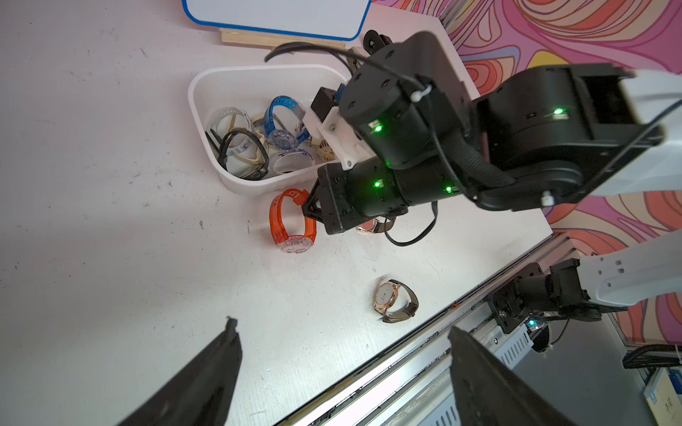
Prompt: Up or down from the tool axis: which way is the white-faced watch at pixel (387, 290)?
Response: down

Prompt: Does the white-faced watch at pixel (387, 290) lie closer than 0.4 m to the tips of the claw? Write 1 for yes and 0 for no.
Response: 1

